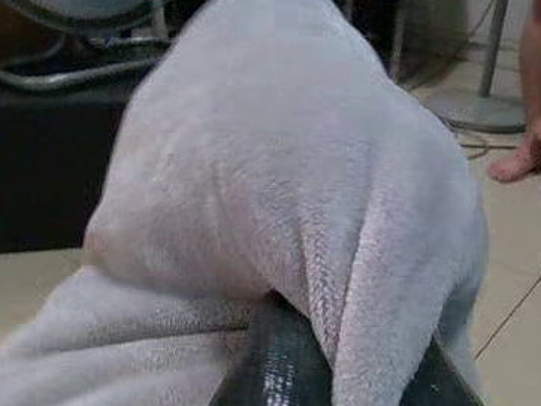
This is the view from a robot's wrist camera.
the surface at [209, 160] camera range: 10 cm
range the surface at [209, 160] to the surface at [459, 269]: 4 cm
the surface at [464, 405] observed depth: 6 cm
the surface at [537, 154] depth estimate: 140 cm
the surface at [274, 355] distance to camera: 7 cm
